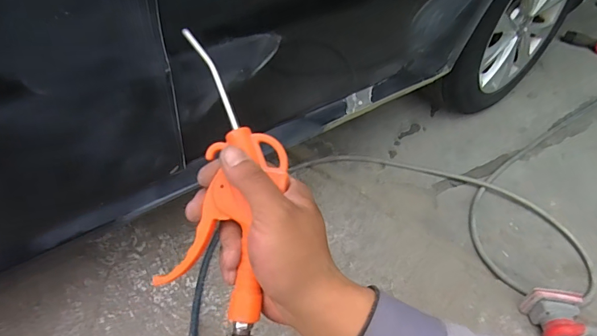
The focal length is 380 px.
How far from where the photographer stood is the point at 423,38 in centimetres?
82.1

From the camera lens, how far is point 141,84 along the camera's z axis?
446mm

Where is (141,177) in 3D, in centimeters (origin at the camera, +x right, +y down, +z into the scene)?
(-23.0, 1.5, 56.0)

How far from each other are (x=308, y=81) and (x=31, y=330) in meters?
0.864

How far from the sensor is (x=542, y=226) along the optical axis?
1000 mm

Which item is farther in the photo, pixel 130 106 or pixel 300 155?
pixel 300 155

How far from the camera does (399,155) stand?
1.189m

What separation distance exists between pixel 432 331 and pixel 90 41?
404 millimetres

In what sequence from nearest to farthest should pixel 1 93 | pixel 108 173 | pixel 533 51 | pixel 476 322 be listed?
1. pixel 1 93
2. pixel 108 173
3. pixel 476 322
4. pixel 533 51

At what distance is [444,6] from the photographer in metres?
0.802

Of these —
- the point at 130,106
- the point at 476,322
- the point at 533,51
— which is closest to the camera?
the point at 130,106

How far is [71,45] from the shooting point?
1.234 ft

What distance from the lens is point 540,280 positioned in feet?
2.944

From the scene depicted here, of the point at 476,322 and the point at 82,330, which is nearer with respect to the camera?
the point at 82,330

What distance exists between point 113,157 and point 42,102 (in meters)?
0.124

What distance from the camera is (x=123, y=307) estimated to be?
73.6 cm

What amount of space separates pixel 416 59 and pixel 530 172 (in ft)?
1.889

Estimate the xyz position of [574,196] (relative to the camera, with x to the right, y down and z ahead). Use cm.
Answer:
(76.5, 8.0, 107.6)

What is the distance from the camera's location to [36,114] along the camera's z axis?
396mm

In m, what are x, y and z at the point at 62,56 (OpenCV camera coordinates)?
(-0.232, -0.110, 0.376)

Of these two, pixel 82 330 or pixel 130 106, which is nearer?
pixel 130 106

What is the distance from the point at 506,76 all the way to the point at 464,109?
20.3cm

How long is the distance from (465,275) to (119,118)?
2.609 feet
